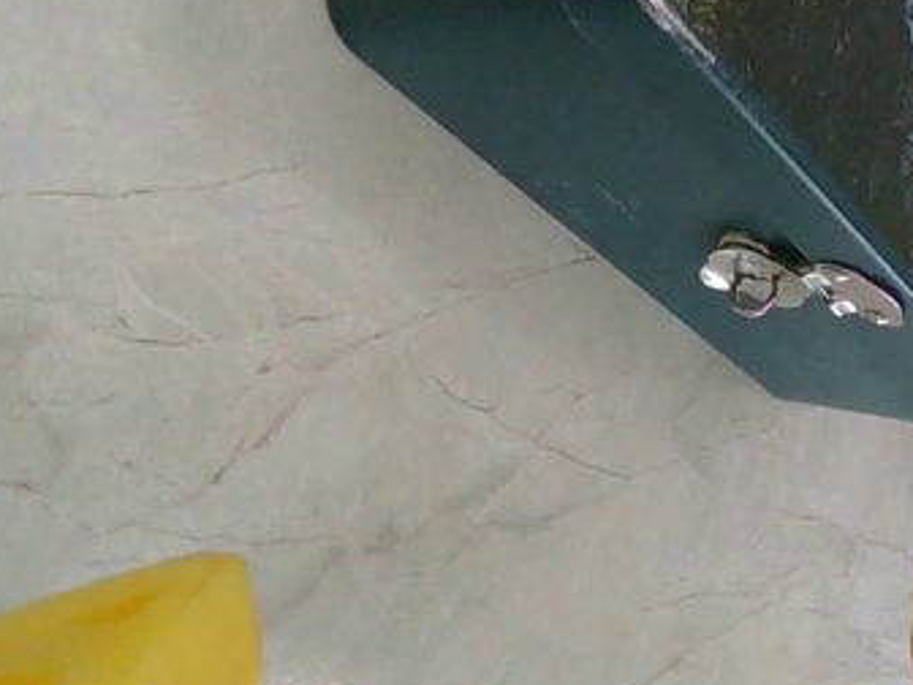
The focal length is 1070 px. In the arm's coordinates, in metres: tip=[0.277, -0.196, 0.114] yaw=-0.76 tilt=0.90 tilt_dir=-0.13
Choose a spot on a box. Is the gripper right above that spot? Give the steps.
Box: pixel (542, 12)
Where the gripper would land: (123, 453)
Offset right in the image ≈ 0.032 m
Offset up in the image ≈ 0.062 m
Image right, in the arm's axes = (cos(yaw), sin(yaw)) = (cos(-0.76), sin(-0.76)) = (0.725, -0.689)
Image up, in the arm's axes = (-sin(yaw), cos(yaw)) = (0.689, 0.725)
Move = offset right × image right + offset up × image up = 0.032 × (0.725, -0.689) + 0.062 × (0.689, 0.725) = (0.066, 0.023) m
Target = tip + move = (0.277, -0.196) + (0.066, 0.023) = (0.343, -0.173) m
Length of the move = √(0.066² + 0.023²) = 0.070 m
Lined up (within 0.02 m)? 0.070 ≥ 0.02, so no
